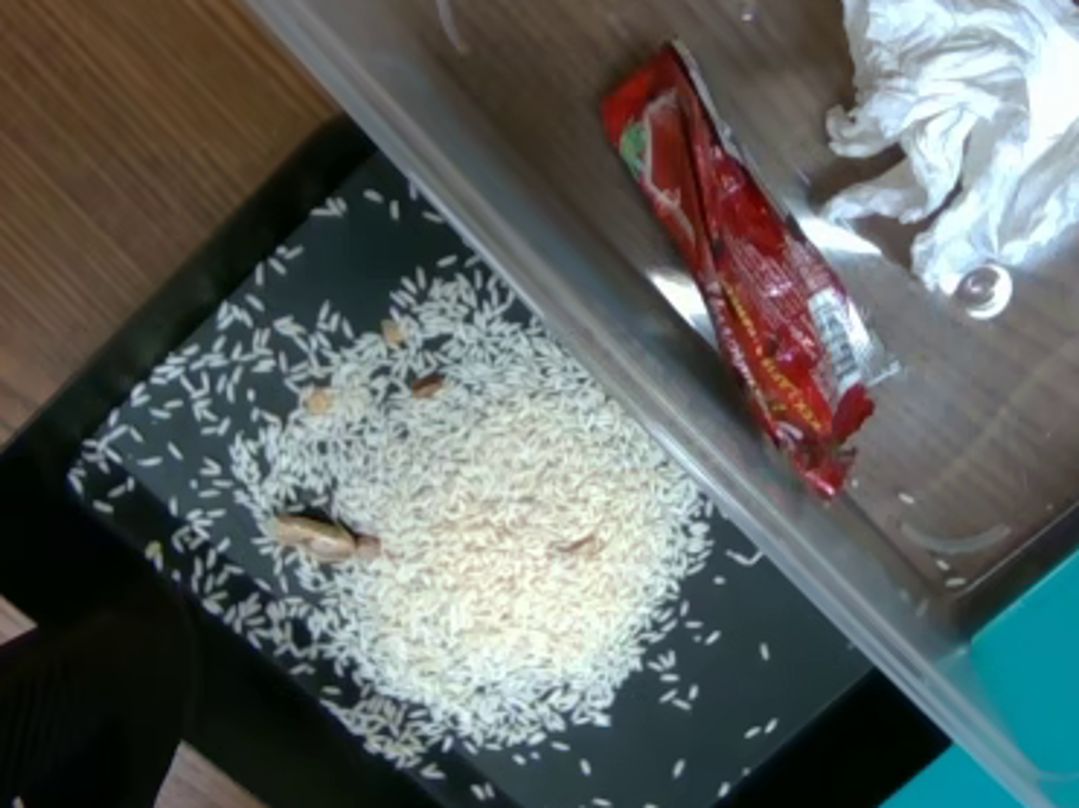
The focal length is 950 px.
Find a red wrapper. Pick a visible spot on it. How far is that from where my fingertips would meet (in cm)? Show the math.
Where the fingertips would meet: at (642, 631), depth ≈ 9.5 cm
Red wrapper: at (798, 347), depth ≈ 29.0 cm
Forward = object depth - fingertip depth = 29.0 - 9.5 = 19.5 cm
Right of the fingertips ≈ 4.6 cm
Down from the fingertips ≈ -1.8 cm
Distance = √(forward² + right² + down²) = √(19.5² + 4.6² + (-1.8)²) = 20.1 cm
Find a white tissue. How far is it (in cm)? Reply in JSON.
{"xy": [1025, 106], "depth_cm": 24.6}
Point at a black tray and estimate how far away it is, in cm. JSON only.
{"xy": [59, 539], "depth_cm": 29.9}
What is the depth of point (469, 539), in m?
0.320
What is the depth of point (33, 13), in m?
0.283
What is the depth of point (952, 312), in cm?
31.7
